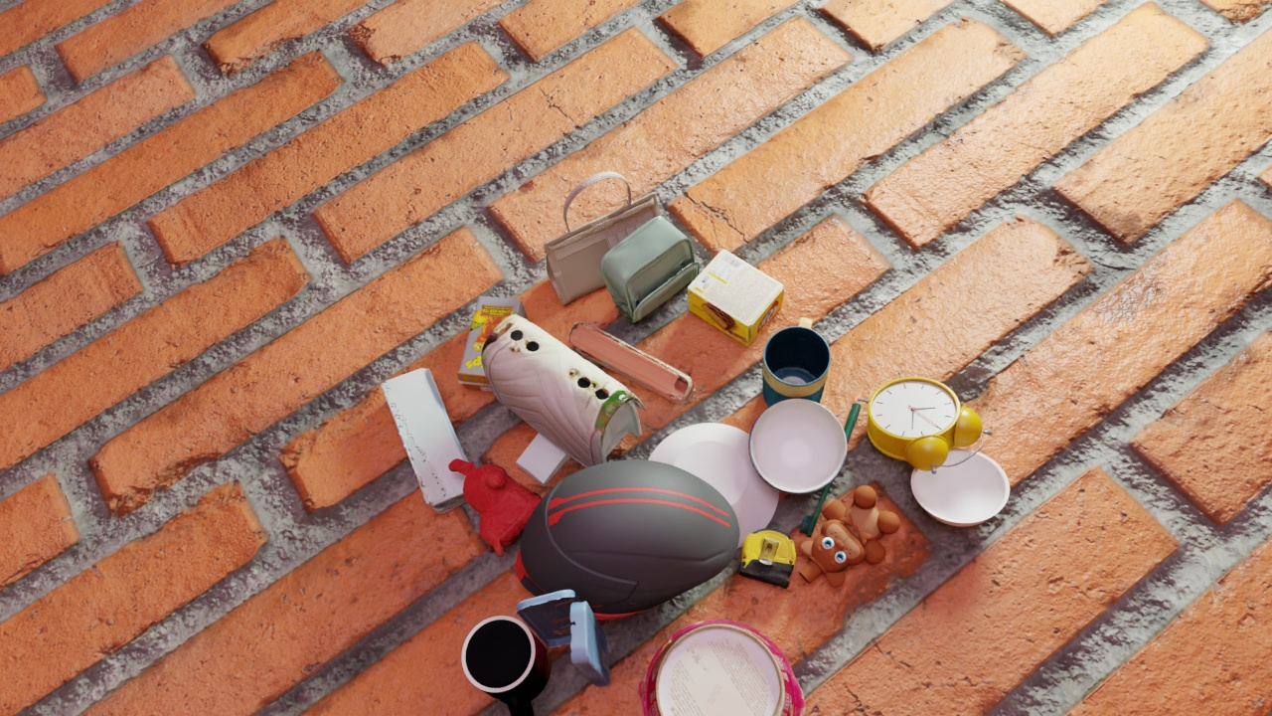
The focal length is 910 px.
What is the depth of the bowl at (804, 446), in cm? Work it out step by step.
Endpoints: (749, 446), (847, 446)
Physical size ≈ 12.2 cm
Apparent size = 847 − 749 = 98 px
Depth = focal length × physical size ÷ apparent size = 910 × 12.2 ÷ 98 = 113.3 cm
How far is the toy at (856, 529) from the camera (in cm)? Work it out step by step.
Endpoints: (869, 485), (811, 582)
Physical size ≈ 13.3 cm
Apparent size = √((869 − 811)² + (582 − 485)²) = 113 px
Depth = focal length × physical size ÷ apparent size = 910 × 13.3 ÷ 113 = 107.1 cm
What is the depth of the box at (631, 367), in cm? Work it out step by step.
Endpoints: (570, 331), (691, 394)
Physical size ≈ 18.5 cm
Apparent size = √((691 − 570)² + (394 − 331)²) = 136 px
Depth = focal length × physical size ÷ apparent size = 910 × 18.5 ÷ 136 = 123.8 cm
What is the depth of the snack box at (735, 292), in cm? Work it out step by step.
Endpoints: (696, 276), (769, 320)
Physical size ≈ 11.6 cm
Apparent size = √((769 − 696)² + (320 − 276)²) = 85 px
Depth = focal length × physical size ÷ apparent size = 910 × 11.6 ÷ 85 = 124.2 cm
